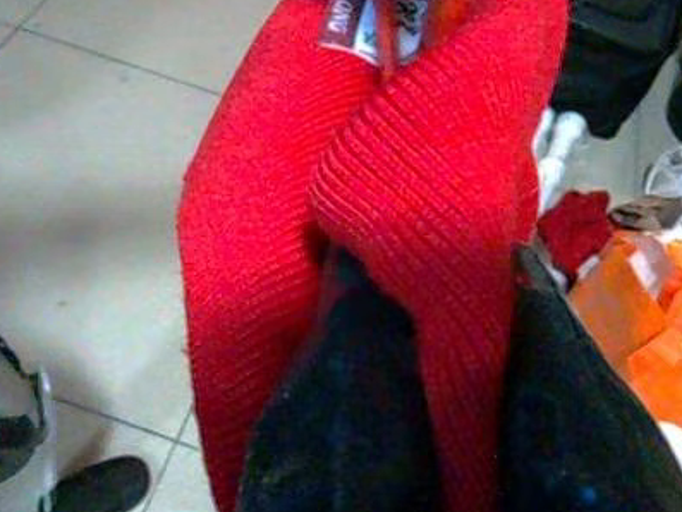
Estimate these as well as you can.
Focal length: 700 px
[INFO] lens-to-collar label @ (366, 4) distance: 12.1 cm.
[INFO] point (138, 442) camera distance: 88.9 cm.
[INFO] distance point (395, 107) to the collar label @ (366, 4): 5.8 cm.
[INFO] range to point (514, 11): 8.3 cm.
